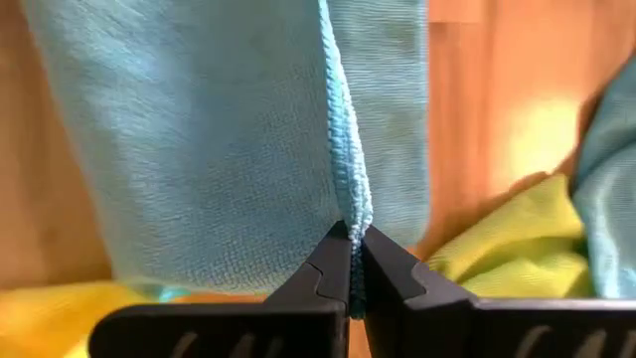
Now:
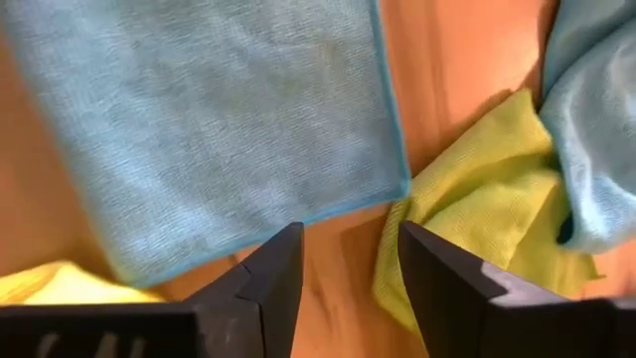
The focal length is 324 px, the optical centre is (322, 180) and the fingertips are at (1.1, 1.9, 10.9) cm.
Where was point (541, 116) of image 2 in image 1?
[573, 202]
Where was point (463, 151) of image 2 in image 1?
[496, 224]
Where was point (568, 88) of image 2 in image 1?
[602, 179]
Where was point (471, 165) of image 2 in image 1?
[503, 238]
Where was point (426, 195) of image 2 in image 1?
[459, 260]
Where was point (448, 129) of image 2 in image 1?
[485, 201]
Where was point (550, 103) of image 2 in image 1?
[583, 191]
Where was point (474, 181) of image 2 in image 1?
[505, 254]
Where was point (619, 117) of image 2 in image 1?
out of view
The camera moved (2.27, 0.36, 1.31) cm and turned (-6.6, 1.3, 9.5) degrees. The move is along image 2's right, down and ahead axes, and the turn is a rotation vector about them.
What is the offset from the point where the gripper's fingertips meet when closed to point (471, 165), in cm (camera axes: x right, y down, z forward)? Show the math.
Same point in image 1: (503, 238)
Lens distortion: small
With the camera's turn undone = (503, 238) rotated by (6.6, -1.3, -9.5) degrees = (496, 171)
Shift in x = 496 - 471 = 25 px
Pixels from centre = 496 - 322 = 174 px
Depth = (focal length * move right - pixels from centre * move ahead) / shift = (324 * 2.27 - 174 * 1.31) / 25 = (735.48 - 227.94) / 25 = 507.54 / 25 = 20.3 cm
Right of the camera = (x - centre x) * depth / focal length = (471 - 322) * 20.3 / 324 = 9.3 cm
Down from the camera = (y - centre y) * depth / focal length = (165 - 180) * 20.3 / 324 = -0.9 cm
From the fingertips = (right, down, depth) - fingertips = (9.3, -0.9, 20.3) - (1.1, 1.9, 10.9) = (8.2, -2.8, 9.4) cm
If I closed now, would that point be between the fingertips? no
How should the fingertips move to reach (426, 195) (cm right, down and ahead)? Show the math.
Same point in image 1: (459, 260)
Lens distortion: small
With the camera's turn undone = (459, 260) rotated by (6.6, -1.3, -9.5) degrees = (456, 199)
Shift in x = 456 - 426 = 30 px
Pixels from centre = 456 - 322 = 134 px
Depth = (focal length * move right - pixels from centre * move ahead) / shift = (324 * 2.27 - 134 * 1.31) / 30 = (735.48 - 175.54) / 30 = 559.94 / 30 = 18.7 cm
Right of the camera = (x - centre x) * depth / focal length = (426 - 322) * 18.7 / 324 = 6.0 cm
Down from the camera = (y - centre y) * depth / focal length = (195 - 180) * 18.7 / 324 = 0.9 cm
From the fingertips = (right, down, depth) - fingertips = (6.0, 0.9, 18.7) - (1.1, 1.9, 10.9) = (4.9, -1.0, 7.8) cm
If I closed now, would that point be between the fingertips? no
